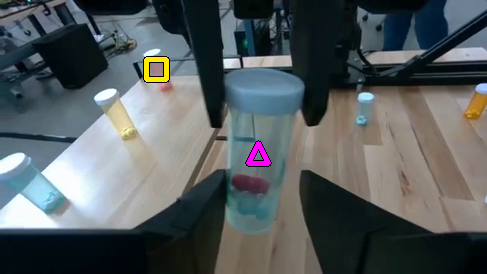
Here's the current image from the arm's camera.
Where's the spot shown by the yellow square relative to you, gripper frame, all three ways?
That's 0.151 m left, 0.026 m up and 0.304 m forward.

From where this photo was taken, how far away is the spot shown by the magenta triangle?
It's 0.096 m away.

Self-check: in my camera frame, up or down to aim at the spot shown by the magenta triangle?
Direction: up.

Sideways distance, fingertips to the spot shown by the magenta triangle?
Estimate: 0.005 m left.

